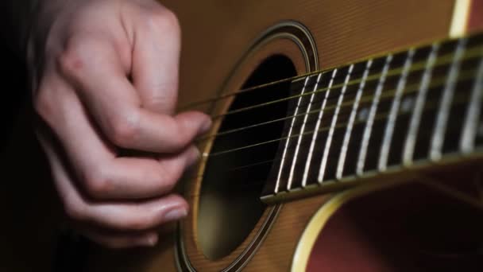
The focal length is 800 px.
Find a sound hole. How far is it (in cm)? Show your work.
Position in the image: (244, 164)
Endpoints: (210, 258), (277, 56)
Size in the image = sqrt((277 - 210)**2 + (258 - 56)**2) = 213 px
Real size ~ 11.5 cm
Depth = focal length * real size / size in the image = 800 * 11.5 / 213 = 43.2 cm
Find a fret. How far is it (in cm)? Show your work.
Position in the image: (393, 114)
Endpoints: (379, 169), (412, 48)
Size in the image = sqrt((412 - 379)**2 + (169 - 48)**2) = 125 px
Real size ~ 4.6 cm
Depth = focal length * real size / size in the image = 800 * 4.6 / 125 = 29.4 cm
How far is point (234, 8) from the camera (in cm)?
47.5
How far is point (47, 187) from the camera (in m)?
0.546
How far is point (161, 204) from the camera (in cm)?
39.2
